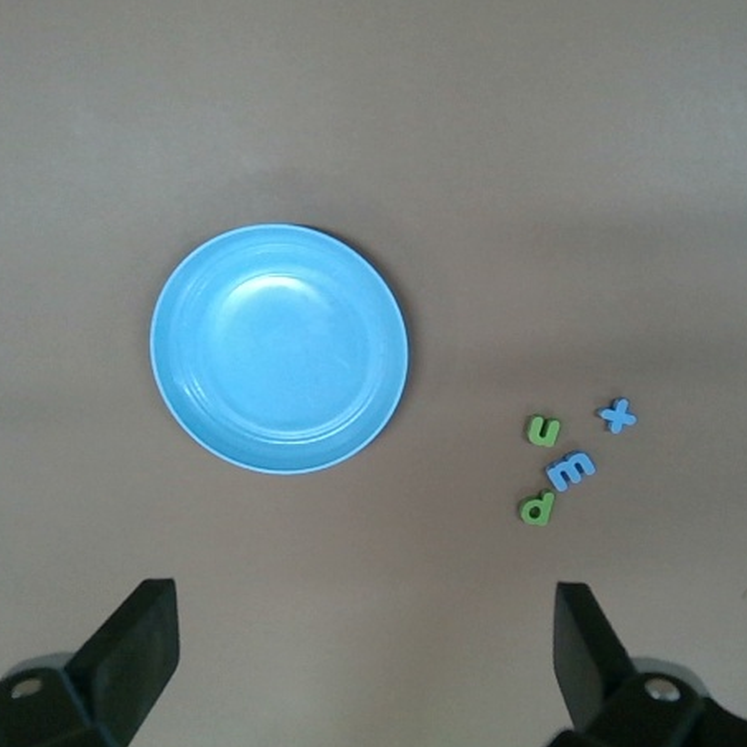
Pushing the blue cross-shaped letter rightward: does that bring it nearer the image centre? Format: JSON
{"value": "no"}
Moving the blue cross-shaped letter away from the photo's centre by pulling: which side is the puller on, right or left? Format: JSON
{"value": "right"}
